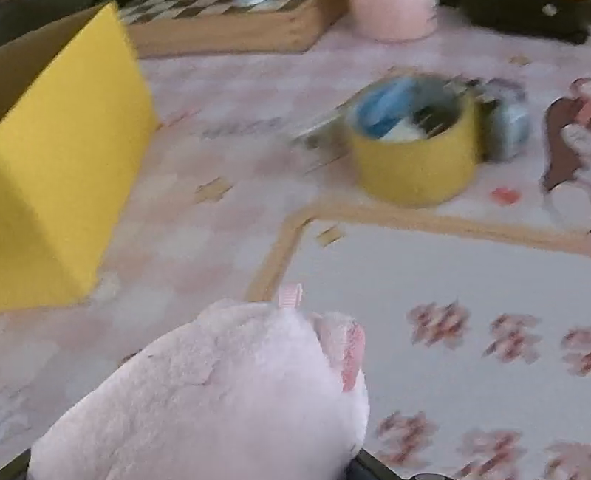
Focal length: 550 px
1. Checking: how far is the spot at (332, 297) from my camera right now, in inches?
Its depth is about 10.8 in.
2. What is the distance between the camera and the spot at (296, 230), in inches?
About 12.5 in.
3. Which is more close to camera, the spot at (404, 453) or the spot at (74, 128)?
The nearer one is the spot at (404, 453).
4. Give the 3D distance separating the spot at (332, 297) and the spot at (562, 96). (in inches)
They're about 10.5 in apart.
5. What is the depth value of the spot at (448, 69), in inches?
The camera is 17.3 in from the spot at (448, 69).
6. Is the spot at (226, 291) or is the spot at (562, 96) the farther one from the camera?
The farther one is the spot at (562, 96).
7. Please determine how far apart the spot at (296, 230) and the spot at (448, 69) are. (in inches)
Estimated: 8.9 in.
